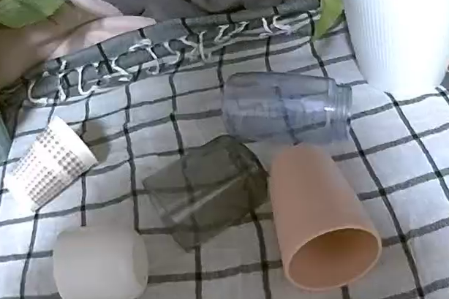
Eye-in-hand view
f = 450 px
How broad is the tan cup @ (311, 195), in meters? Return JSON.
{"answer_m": 0.066}
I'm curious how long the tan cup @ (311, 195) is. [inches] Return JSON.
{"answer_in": 4.7}
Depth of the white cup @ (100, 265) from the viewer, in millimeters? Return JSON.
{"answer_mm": 338}
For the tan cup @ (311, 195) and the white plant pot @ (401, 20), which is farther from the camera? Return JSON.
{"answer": "white plant pot"}
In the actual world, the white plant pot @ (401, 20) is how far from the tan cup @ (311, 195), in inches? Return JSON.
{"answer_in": 8.1}
